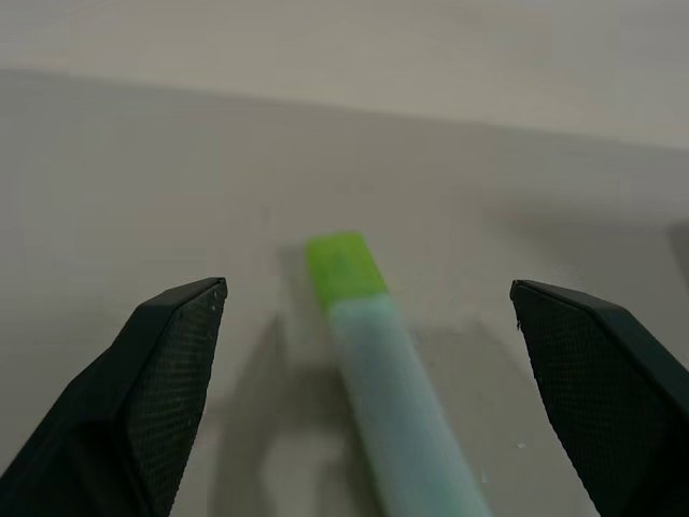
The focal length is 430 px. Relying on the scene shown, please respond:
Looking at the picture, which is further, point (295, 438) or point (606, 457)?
point (295, 438)

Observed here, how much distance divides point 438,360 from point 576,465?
0.181 feet

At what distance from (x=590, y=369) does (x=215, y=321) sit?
0.077 metres

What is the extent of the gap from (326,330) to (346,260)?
0.083 ft

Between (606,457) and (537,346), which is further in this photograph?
(537,346)

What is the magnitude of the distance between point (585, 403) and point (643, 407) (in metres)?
0.013

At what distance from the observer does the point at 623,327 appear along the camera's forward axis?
7.0 cm

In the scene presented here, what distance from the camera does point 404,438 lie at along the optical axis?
10.8 centimetres

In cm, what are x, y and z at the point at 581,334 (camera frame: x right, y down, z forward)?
(4.3, 1.4, 7.5)

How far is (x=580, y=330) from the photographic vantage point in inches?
2.97

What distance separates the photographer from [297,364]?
0.420 ft

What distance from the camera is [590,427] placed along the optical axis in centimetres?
7.2

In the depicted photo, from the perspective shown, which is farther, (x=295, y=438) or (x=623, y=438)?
(x=295, y=438)

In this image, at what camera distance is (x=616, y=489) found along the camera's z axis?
0.217 feet

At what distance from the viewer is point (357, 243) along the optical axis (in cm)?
15.5

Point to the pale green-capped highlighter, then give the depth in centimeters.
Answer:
(388, 376), 11.8 centimeters

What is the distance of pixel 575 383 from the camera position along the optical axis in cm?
7.7

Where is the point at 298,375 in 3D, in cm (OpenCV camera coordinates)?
(-1.3, 3.4, 12.6)
